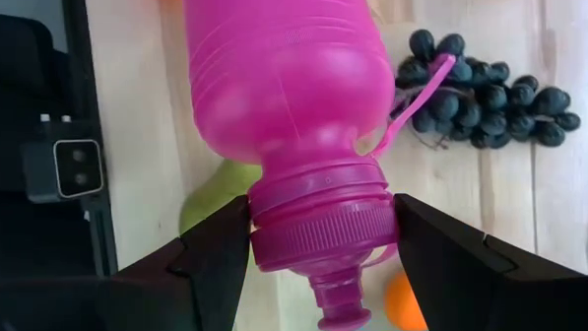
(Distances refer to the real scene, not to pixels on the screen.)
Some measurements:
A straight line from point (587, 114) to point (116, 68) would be 39.5 cm long.
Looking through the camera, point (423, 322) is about 25.1 cm away.
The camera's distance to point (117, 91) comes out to 27.7 cm.
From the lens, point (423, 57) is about 24.0 cm away.
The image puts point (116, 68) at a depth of 27.5 cm.
